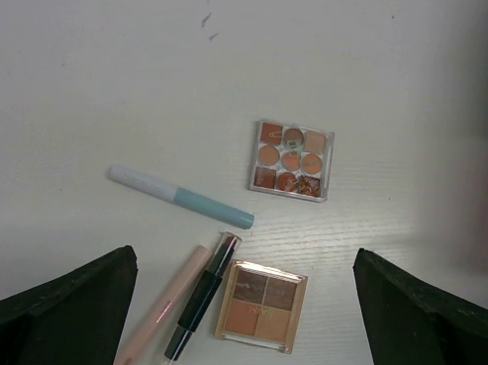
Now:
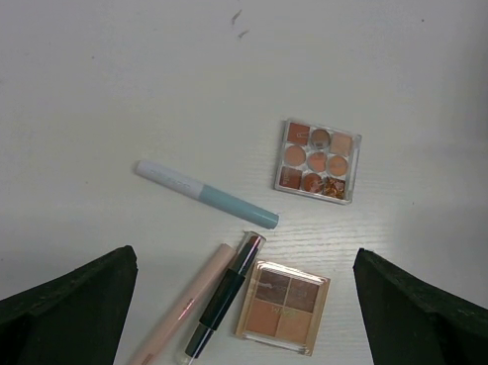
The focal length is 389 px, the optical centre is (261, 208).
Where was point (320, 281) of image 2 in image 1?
[297, 279]
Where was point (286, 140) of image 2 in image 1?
[259, 141]
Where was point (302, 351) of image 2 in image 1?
[282, 349]
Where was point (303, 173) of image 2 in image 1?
[277, 173]
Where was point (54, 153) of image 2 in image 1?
[27, 162]
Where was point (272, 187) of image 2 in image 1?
[247, 187]
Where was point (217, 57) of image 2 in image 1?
[188, 61]
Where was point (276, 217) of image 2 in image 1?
[252, 217]
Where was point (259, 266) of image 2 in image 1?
[236, 266]
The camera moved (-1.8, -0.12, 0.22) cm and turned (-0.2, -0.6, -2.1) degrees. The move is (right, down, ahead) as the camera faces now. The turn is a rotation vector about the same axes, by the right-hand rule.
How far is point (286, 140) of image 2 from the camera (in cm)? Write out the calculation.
Same point in image 1: (259, 141)
Lens distortion: small
With the camera's turn undone = (259, 141) rotated by (0.2, 0.6, 2.1) degrees = (266, 140)
Disparity in x = 266 - 286 = -20 px
Pixels from centre = 266 - 261 = 5 px
Depth = (focal length × move right - pixels from centre × move ahead) / disparity = (389 × (-1.8) - 5 × 0.22) / (-20) = (-700.2 - 1.1) / (-20) = -701.3 / (-20) = 35.1 cm
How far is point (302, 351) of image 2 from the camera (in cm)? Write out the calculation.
Same point in image 1: (282, 349)
Lens distortion: small
With the camera's turn undone = (282, 349) rotated by (0.2, 0.6, 2.1) degrees = (281, 348)
Disparity in x = 281 - 302 = -21 px
Pixels from centre = 281 - 261 = 20 px
Depth = (focal length × move right - pixels from centre × move ahead) / disparity = (389 × (-1.8) - 20 × 0.22) / (-21) = (-700.2 - 4.4) / (-21) = -704.6 / (-21) = 33.6 cm
